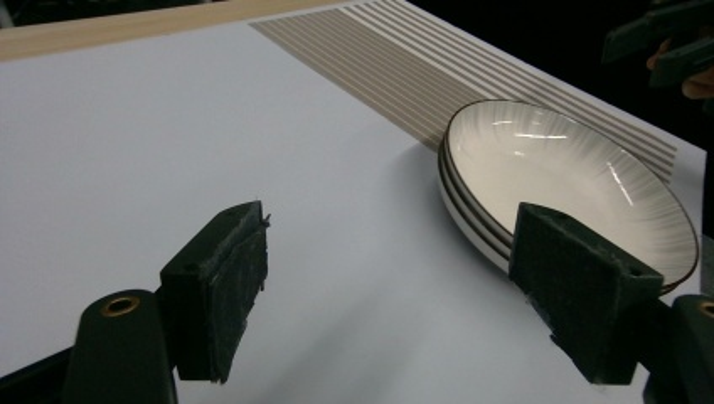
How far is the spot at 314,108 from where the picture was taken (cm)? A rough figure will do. 33 centimeters
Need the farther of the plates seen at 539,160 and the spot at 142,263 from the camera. The plates seen at 539,160
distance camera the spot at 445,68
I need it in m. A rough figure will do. 0.45 meters
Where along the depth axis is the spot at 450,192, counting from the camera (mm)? 236 millimeters
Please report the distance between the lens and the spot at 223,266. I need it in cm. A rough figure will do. 7 centimeters
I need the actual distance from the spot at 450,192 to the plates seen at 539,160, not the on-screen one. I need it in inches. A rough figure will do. 5 inches
